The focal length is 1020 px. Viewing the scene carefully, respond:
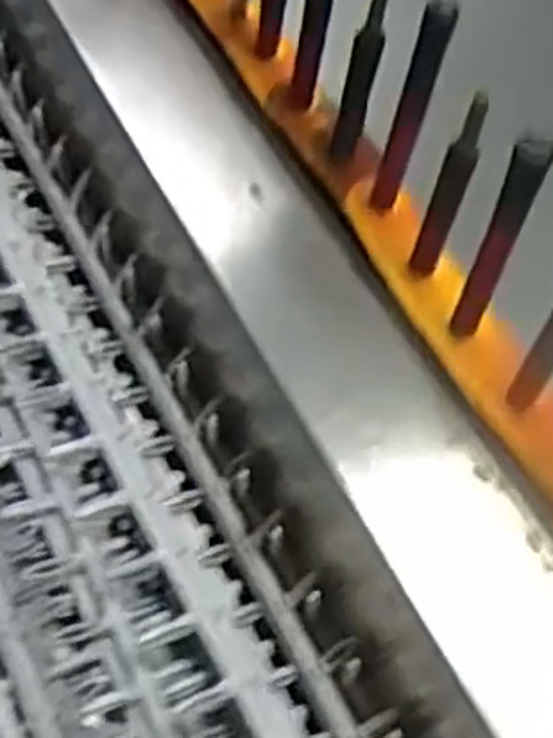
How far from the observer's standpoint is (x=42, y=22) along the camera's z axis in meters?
0.918

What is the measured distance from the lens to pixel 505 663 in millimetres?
529

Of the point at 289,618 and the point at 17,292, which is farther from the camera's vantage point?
the point at 17,292

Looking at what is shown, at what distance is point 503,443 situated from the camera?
22.36 inches

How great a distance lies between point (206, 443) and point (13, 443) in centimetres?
13.6

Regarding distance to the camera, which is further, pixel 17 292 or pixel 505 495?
pixel 17 292

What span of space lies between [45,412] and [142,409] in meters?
0.076

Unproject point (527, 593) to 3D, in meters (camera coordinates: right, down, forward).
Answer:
(0.131, 0.118, 0.541)

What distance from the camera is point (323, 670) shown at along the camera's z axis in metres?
0.622

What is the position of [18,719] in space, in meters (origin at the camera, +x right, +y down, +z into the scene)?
(-0.152, 0.206, 0.581)

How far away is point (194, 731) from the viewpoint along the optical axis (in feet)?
1.962

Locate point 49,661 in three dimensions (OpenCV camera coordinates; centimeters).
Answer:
(-14.4, 18.6, 62.9)

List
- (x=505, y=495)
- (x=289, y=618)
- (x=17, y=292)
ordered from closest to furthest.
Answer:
(x=505, y=495)
(x=289, y=618)
(x=17, y=292)

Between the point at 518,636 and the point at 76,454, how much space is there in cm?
30.3

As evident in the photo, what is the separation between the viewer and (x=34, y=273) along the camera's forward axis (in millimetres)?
762

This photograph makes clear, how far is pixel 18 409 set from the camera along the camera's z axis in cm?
70.1

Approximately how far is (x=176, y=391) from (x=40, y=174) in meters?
0.246

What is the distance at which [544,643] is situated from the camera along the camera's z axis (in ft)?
1.727

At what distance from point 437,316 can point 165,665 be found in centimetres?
27.1

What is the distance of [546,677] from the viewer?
1.710 ft

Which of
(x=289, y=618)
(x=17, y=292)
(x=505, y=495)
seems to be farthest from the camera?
(x=17, y=292)

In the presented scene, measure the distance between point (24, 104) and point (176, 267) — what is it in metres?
0.203

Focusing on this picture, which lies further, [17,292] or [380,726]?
[17,292]
